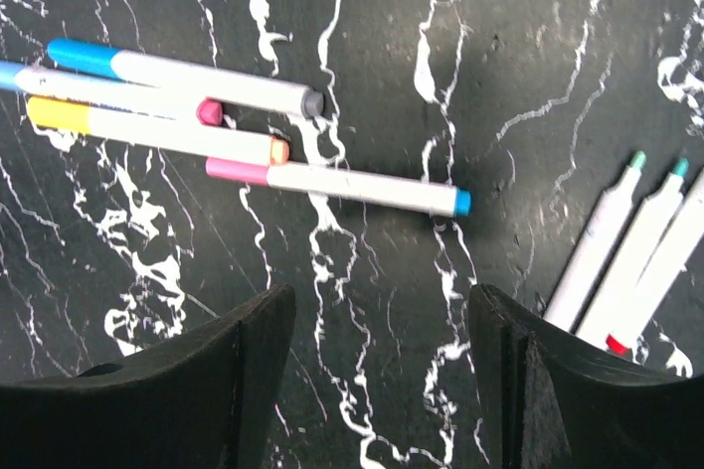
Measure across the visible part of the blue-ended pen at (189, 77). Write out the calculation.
True size ≈ 12.4 cm
Edges: (47, 48), (323, 105)
Size in the image = √((323 − 47)² + (105 − 48)²) = 282 px
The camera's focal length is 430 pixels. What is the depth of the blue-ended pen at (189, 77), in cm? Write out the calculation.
Depth = focal length × true size ÷ size in the image = 430 × 12.4 ÷ 282 = 18.9 cm
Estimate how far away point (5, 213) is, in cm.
23.3
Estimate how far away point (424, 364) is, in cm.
23.7
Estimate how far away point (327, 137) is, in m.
0.197
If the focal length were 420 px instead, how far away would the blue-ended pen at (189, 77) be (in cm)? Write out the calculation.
Depth = focal length × true size ÷ size in the image = 420 × 12.4 ÷ 282 = 18.5 cm
